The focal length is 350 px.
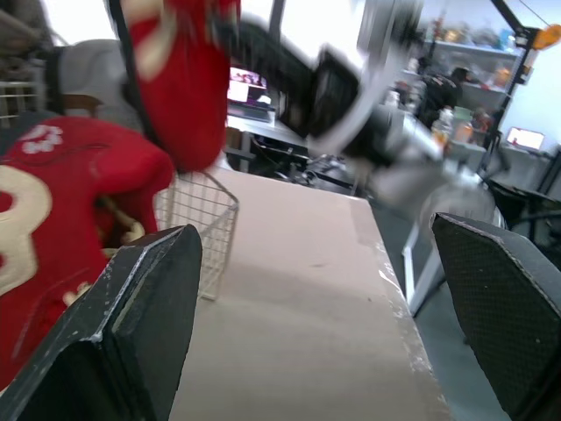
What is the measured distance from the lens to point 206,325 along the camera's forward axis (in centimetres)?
31.3

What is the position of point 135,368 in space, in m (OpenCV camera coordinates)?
(-0.025, 0.027, 0.059)

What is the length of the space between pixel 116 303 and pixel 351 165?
24.4 cm

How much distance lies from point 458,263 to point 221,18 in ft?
0.58

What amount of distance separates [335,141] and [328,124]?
0.01 metres

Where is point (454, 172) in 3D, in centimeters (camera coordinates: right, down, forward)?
(13.4, -3.0, 27.6)

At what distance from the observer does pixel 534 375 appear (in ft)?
0.20

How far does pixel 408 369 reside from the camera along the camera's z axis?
12.39 inches

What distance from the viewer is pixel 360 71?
217mm

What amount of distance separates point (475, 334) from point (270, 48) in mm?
190

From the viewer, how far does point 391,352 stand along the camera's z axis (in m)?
0.33

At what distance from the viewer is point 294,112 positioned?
9.13 inches

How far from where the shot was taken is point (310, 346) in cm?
31.6

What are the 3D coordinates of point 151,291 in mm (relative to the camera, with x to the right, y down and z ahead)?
(-25, 15, 65)

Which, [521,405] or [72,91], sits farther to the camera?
[72,91]

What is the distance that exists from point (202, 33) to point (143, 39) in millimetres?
32

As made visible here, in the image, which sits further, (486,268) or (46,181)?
(46,181)

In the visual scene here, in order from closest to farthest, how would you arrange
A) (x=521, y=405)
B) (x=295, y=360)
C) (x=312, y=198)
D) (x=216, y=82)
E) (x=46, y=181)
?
(x=521, y=405) → (x=46, y=181) → (x=216, y=82) → (x=295, y=360) → (x=312, y=198)

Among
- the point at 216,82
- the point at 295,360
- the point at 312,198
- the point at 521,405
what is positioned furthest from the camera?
the point at 312,198

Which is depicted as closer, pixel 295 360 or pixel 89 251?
pixel 89 251

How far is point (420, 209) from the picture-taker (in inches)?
11.14

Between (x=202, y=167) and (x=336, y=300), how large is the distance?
0.763 ft

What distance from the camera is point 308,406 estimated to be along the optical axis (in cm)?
25.7
